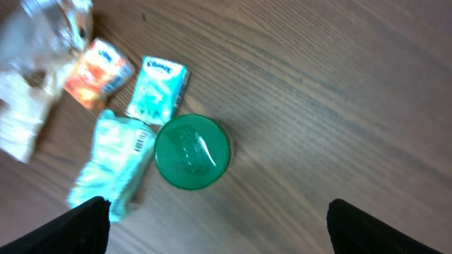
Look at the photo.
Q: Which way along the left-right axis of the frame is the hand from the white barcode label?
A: Right
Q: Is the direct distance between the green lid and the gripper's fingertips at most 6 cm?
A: No
